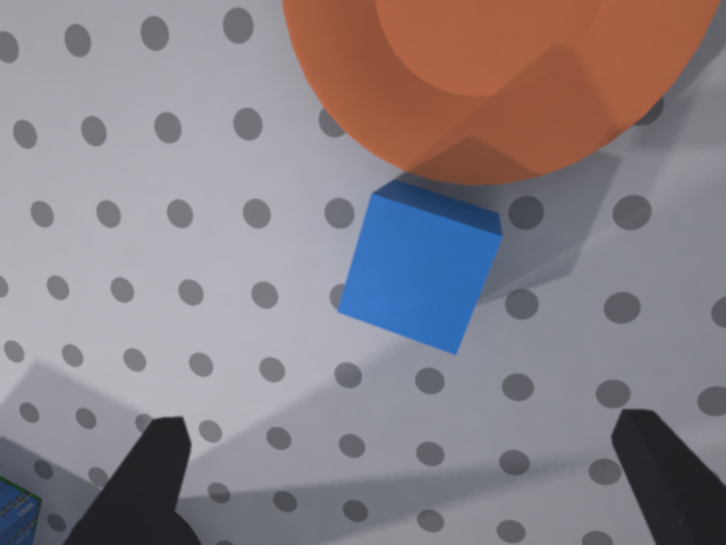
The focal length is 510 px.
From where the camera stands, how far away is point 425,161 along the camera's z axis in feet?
0.699

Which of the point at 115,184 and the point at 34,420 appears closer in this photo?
the point at 115,184

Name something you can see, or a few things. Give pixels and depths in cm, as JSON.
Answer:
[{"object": "block", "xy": [420, 265], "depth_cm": 19.3}]

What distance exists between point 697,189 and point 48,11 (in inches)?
12.14

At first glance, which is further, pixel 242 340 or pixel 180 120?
pixel 242 340

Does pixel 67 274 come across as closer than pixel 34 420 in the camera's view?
Yes

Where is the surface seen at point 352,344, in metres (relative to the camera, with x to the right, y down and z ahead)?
(-0.006, 0.037, 0.264)

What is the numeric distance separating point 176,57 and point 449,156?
0.456 feet

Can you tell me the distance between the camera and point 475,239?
185 mm

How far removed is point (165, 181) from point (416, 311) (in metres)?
0.151

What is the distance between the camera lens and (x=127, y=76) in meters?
0.251

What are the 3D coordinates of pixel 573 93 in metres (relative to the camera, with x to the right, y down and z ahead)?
(0.082, -0.070, 0.201)

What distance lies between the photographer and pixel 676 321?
22.6 cm

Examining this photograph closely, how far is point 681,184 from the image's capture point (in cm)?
21.0

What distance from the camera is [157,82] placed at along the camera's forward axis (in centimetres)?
24.9

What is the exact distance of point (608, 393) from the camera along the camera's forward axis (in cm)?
24.1

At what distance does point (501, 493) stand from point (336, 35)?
0.776 feet

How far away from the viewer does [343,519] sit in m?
0.297
